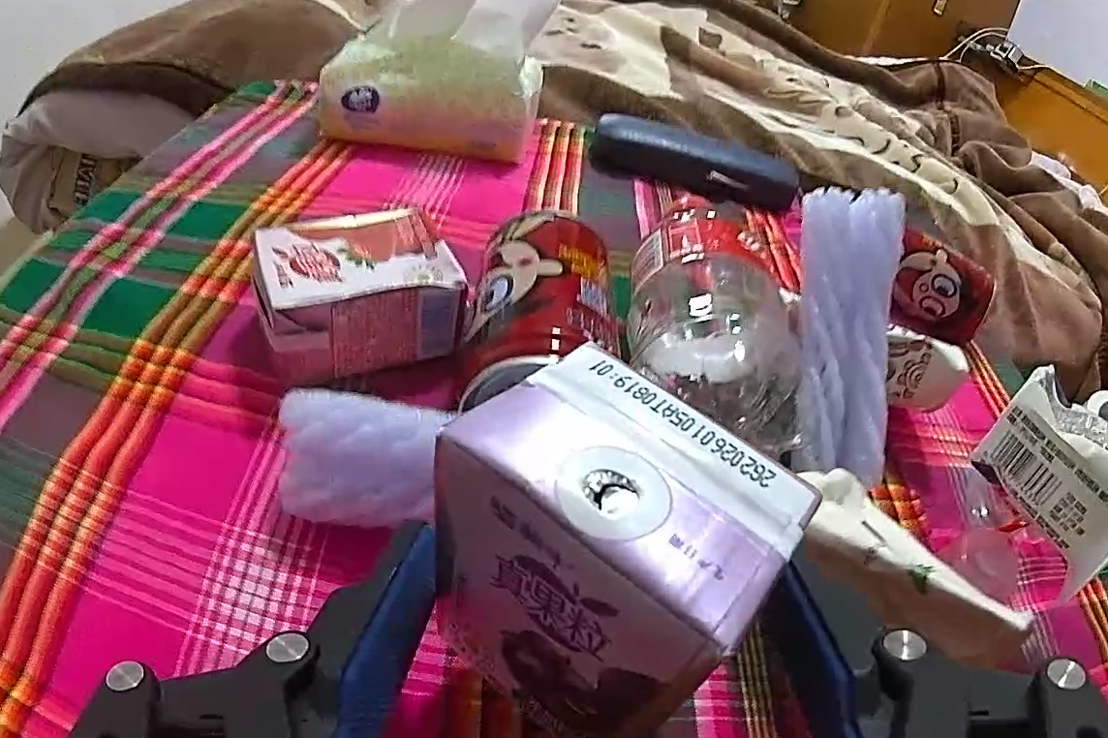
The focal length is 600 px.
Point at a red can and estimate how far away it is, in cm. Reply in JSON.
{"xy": [548, 294], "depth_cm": 17.7}
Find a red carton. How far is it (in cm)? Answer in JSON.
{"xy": [359, 294], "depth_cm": 17.9}
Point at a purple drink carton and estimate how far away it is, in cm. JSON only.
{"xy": [616, 546], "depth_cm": 7.9}
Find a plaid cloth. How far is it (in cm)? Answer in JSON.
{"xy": [122, 430], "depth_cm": 15.3}
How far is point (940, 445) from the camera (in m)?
0.250
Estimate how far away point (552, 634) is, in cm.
9.3
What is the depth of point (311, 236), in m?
0.195
